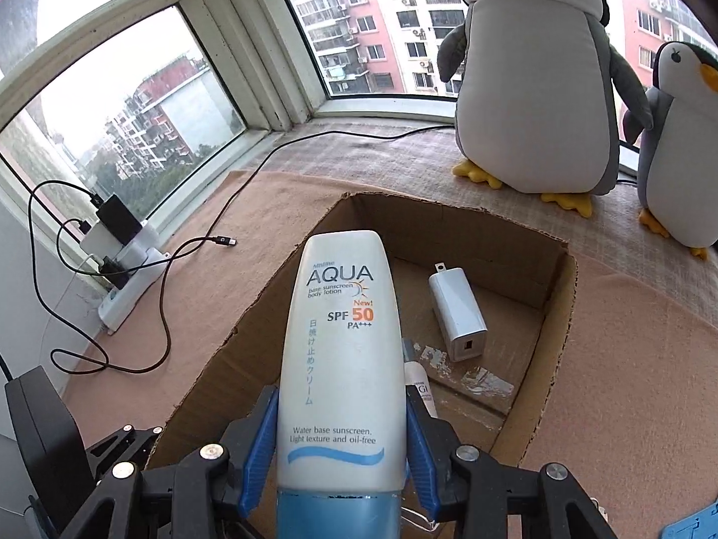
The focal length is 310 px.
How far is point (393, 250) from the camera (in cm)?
24.4
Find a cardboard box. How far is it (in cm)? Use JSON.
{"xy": [522, 274], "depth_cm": 17.7}
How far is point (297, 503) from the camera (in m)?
0.085
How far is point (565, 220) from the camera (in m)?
0.222
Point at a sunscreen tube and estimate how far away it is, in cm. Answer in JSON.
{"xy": [341, 432], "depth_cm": 9.1}
